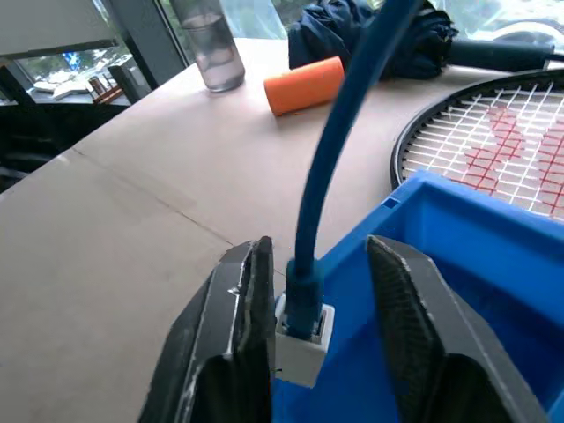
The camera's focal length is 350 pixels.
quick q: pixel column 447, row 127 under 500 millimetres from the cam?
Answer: yes
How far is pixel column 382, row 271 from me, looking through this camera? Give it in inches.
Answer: 3.3
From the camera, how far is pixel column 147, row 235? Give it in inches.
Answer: 15.1
